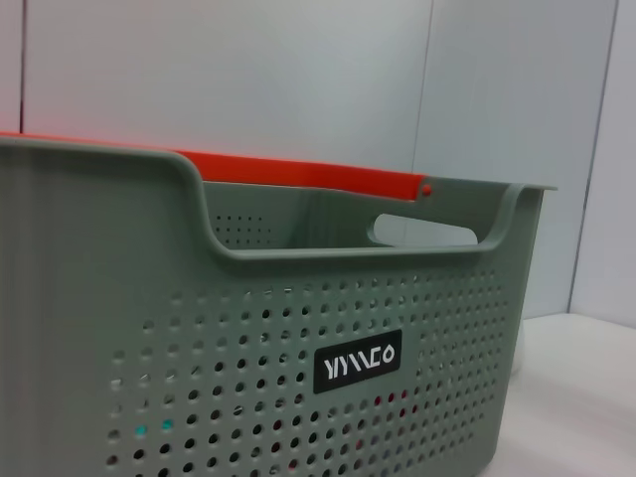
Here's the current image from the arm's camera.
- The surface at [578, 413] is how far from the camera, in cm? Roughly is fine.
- Depth: 53 cm.
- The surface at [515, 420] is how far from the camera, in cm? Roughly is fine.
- Depth: 50 cm.
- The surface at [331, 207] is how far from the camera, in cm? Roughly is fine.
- Depth: 56 cm.
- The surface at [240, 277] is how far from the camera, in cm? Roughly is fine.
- Depth: 24 cm.
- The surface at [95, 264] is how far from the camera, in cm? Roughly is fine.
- Depth: 21 cm.
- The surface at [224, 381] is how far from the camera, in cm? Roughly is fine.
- Depth: 25 cm.
